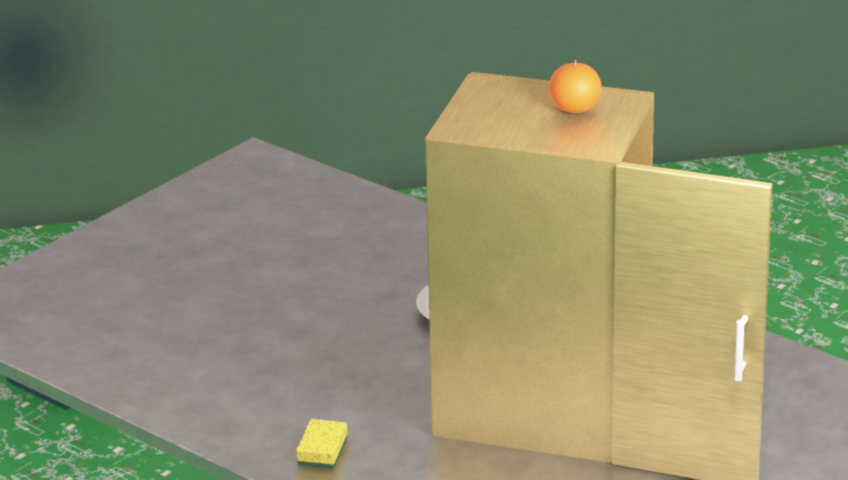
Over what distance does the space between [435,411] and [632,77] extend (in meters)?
2.785

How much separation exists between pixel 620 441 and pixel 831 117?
3.062 m

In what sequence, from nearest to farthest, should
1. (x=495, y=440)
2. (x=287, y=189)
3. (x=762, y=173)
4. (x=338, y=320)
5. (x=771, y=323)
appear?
(x=495, y=440), (x=338, y=320), (x=287, y=189), (x=771, y=323), (x=762, y=173)

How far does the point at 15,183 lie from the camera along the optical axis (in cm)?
687.7

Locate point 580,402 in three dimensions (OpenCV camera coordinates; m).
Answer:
(0.247, 0.256, 4.300)

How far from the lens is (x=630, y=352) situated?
166.04 inches

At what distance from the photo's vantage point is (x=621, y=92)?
4.287m

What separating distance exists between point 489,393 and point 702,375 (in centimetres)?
36.0

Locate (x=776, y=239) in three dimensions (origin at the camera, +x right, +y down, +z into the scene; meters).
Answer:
(0.880, -0.001, 6.799)

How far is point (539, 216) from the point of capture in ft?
13.651

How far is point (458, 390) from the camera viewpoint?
14.300 feet

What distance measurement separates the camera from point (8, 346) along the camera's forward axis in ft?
15.391

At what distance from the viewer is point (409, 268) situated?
16.077 ft

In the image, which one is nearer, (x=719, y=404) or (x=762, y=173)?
(x=719, y=404)

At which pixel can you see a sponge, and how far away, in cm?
(322, 443), 435.1 cm

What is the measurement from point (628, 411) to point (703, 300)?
24.9 centimetres

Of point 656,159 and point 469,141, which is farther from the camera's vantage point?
point 656,159

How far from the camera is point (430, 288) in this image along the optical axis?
428.2 cm
